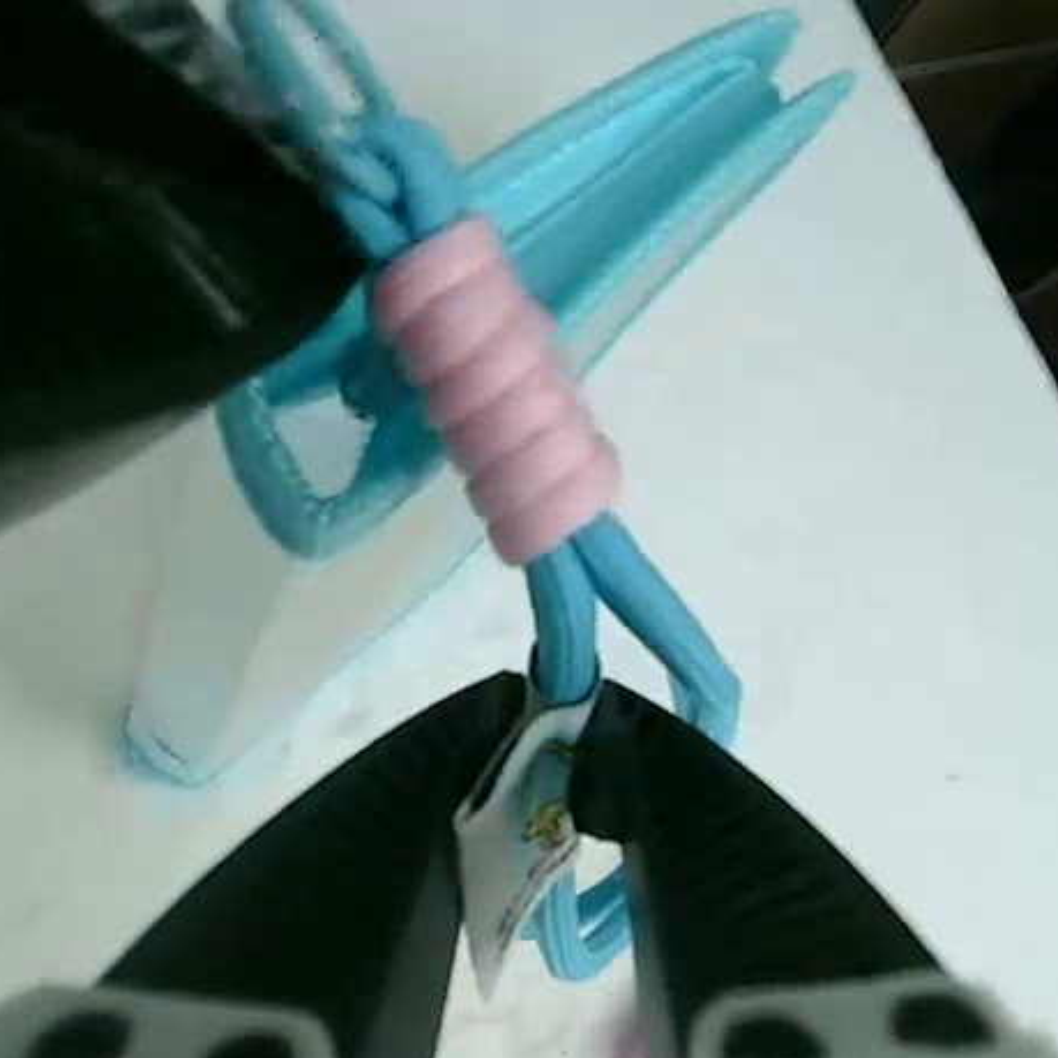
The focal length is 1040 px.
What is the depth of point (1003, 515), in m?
0.422
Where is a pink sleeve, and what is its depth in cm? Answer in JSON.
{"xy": [496, 413], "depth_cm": 11.4}
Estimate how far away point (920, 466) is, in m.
0.411
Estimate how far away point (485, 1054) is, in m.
0.288
